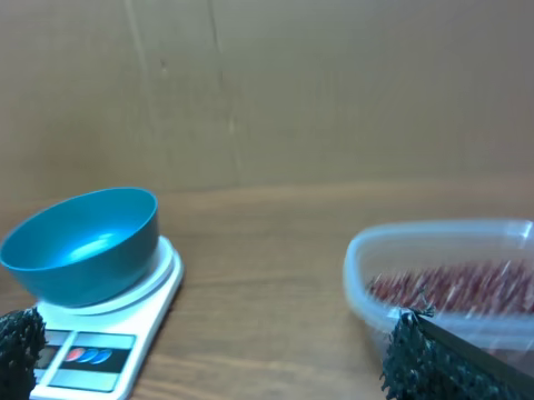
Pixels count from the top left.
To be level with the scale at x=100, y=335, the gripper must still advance 18.3 centimetres.
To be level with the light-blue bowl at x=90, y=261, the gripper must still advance 19.2 centimetres.
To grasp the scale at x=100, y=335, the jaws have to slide left.
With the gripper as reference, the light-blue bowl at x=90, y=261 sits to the left.
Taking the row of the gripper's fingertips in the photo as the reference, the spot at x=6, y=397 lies below it.
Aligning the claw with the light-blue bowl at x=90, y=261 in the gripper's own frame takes 11.4 centimetres to the left and 11.1 centimetres down.
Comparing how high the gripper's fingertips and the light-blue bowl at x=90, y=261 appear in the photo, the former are lower.
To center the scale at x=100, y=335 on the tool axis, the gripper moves 11.4 centimetres to the left and 18.8 centimetres down.
